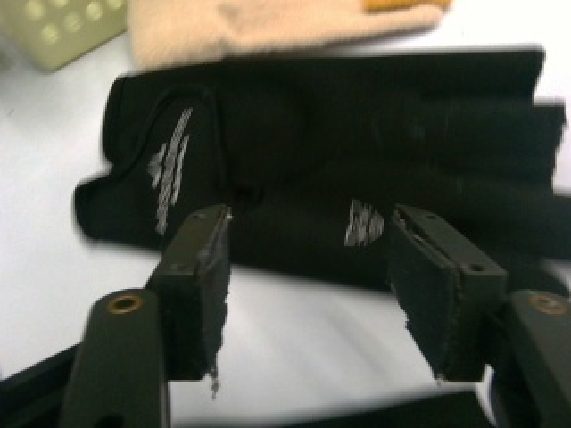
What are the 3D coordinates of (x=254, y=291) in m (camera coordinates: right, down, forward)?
(-0.013, 0.031, 0.155)

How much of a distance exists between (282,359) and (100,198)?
0.11m

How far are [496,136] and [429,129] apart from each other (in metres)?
0.03

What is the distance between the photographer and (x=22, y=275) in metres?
0.17

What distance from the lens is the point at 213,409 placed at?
0.440 feet

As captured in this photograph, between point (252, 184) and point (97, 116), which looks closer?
point (252, 184)

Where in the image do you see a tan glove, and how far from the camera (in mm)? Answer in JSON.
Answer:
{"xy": [257, 22], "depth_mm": 222}

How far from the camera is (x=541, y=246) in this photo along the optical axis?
0.12m

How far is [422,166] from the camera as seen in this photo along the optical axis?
15.2cm

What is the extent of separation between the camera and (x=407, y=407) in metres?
0.13

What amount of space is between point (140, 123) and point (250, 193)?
80 millimetres

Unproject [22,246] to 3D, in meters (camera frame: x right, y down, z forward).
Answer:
(-0.122, 0.015, 0.176)

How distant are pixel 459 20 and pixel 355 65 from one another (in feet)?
0.39

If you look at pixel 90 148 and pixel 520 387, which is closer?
pixel 520 387

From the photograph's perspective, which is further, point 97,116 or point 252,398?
point 97,116

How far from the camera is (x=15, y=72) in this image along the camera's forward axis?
24.4cm

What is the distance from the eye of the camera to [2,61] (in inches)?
9.87

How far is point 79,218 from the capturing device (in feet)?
0.59
